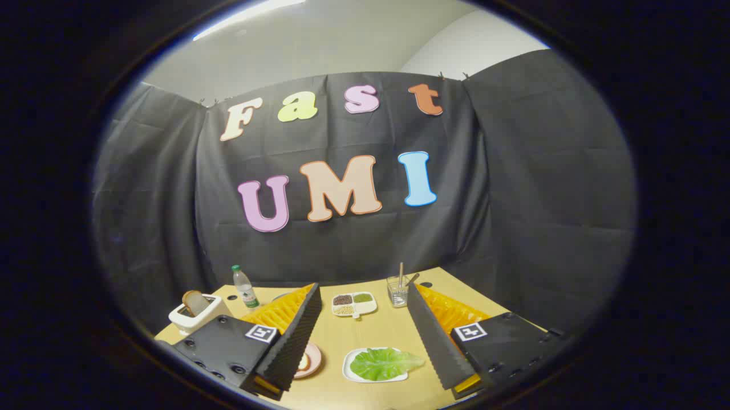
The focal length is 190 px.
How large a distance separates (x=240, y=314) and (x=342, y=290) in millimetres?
474

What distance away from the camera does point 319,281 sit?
92.3cm

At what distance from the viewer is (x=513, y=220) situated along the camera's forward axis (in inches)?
32.20

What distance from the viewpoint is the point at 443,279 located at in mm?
781

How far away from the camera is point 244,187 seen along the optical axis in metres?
0.855

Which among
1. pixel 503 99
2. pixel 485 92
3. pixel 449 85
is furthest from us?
pixel 449 85

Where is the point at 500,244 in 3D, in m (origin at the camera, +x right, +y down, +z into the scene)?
(0.789, 0.217, 0.912)

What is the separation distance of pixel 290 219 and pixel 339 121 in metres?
0.646

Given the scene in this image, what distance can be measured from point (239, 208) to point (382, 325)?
0.942m

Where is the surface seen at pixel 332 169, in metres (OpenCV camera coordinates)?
(-0.181, -0.244, 0.900)

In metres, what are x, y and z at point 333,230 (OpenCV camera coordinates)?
(-0.177, 0.106, 0.925)

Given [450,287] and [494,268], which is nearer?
[450,287]

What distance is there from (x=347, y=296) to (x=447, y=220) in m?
0.671

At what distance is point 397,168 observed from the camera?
937 millimetres

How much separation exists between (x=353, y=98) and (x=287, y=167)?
0.582 meters

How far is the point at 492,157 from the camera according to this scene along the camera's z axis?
0.887 m

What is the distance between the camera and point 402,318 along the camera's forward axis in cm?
51.1

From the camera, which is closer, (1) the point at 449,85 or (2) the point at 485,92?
(2) the point at 485,92

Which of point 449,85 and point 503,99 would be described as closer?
point 503,99

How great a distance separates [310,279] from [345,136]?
0.884 metres

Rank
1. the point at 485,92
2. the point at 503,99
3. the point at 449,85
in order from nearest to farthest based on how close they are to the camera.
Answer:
the point at 503,99 < the point at 485,92 < the point at 449,85

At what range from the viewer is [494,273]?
3.146 ft

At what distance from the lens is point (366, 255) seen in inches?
37.47
